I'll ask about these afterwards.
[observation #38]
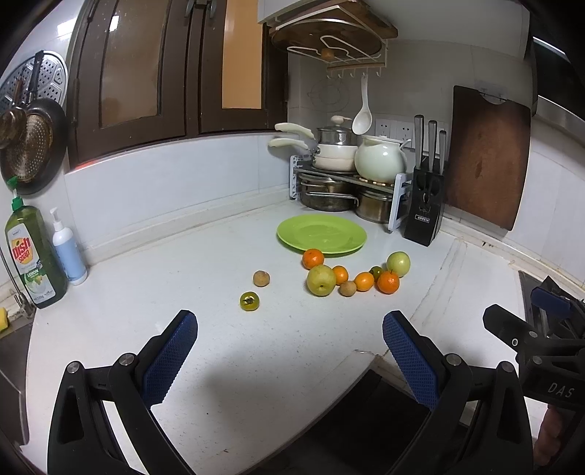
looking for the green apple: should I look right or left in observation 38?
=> Right.
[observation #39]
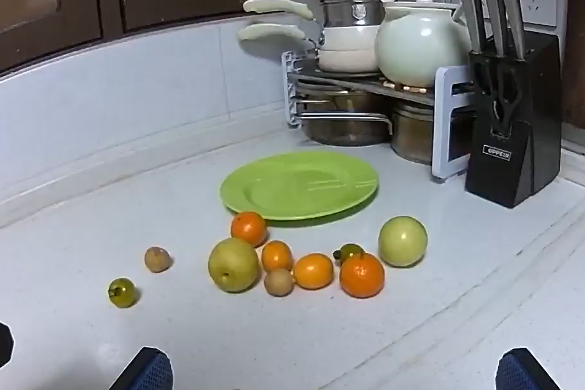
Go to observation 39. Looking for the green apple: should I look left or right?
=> Right.
